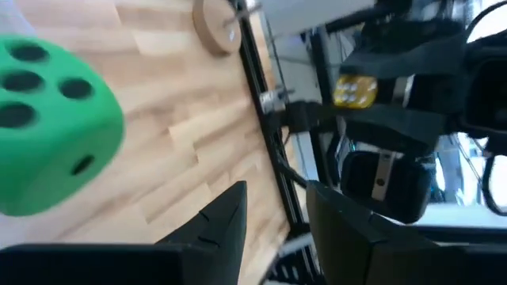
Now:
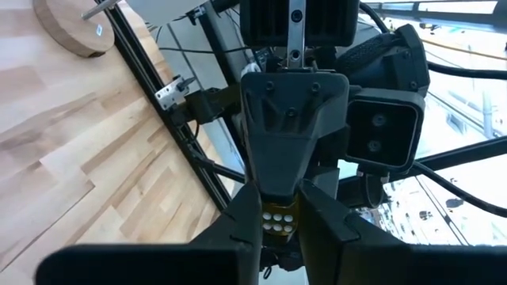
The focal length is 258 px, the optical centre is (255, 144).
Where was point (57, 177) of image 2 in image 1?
[176, 146]
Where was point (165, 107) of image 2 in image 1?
[265, 110]
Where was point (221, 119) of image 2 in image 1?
[308, 138]
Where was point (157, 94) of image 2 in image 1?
[261, 96]
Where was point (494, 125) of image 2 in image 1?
out of view
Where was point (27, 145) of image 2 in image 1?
[164, 114]
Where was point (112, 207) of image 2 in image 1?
[207, 184]
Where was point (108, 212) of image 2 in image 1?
[202, 187]
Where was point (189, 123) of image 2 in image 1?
[282, 130]
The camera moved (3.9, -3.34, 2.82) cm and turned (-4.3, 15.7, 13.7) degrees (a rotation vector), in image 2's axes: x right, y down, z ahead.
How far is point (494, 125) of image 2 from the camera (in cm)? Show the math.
Match in image 1: out of view, so can't triangulate
Depth ≈ 309.2 cm
